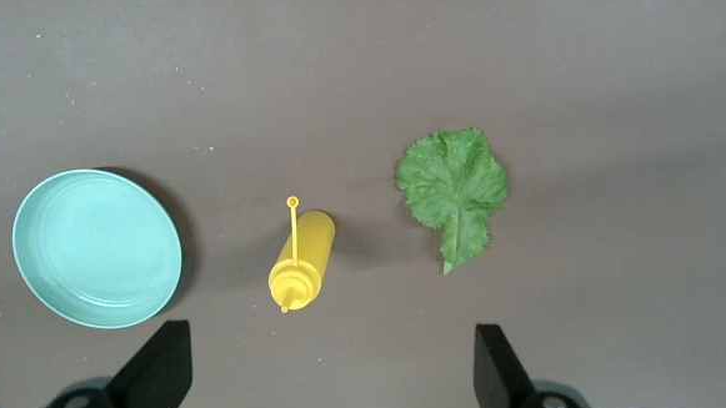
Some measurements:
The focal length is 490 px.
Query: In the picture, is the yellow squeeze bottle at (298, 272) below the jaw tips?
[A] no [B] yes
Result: A
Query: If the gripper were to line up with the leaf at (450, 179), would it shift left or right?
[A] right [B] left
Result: A
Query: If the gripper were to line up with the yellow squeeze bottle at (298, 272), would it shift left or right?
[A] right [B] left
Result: B
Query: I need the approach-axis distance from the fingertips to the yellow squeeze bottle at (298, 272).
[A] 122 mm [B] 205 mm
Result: A
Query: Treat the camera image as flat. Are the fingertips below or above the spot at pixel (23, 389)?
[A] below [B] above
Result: B
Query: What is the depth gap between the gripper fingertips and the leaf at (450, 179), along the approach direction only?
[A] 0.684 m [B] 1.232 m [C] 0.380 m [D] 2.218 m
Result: C
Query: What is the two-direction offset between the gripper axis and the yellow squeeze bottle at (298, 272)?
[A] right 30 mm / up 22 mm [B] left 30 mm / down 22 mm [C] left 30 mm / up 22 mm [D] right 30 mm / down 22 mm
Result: B
